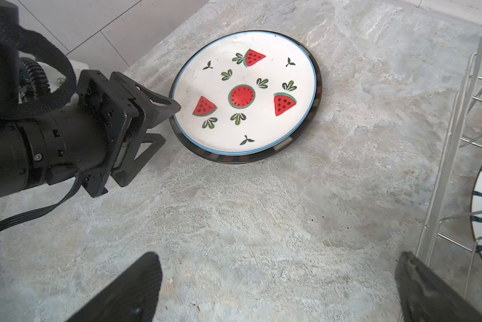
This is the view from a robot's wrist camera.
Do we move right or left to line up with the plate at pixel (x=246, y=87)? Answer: Left.
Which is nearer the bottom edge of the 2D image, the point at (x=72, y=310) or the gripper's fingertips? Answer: The point at (x=72, y=310).
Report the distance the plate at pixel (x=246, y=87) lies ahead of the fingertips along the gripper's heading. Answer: Approximately 0.278 m.
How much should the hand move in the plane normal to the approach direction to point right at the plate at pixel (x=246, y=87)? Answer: Left 0.032 m / down 0.025 m.
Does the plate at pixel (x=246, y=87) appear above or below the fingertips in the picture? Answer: Above.
